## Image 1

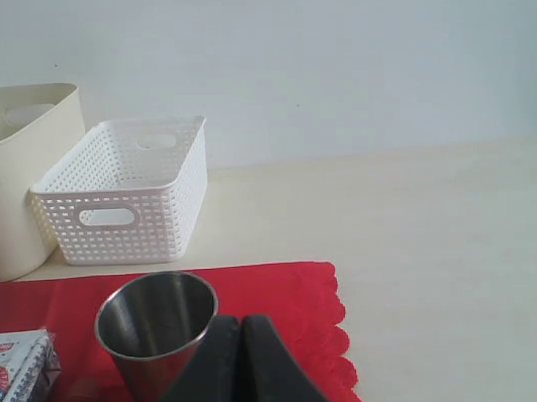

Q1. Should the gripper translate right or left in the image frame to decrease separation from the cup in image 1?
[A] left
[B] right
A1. [A] left

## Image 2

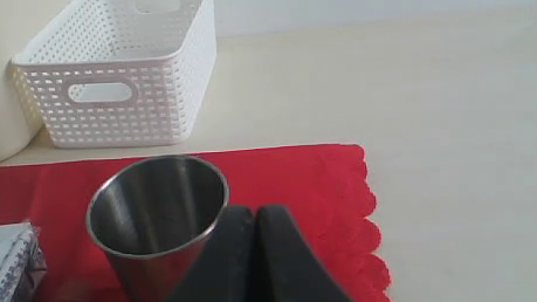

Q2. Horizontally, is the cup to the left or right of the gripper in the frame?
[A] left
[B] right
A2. [A] left

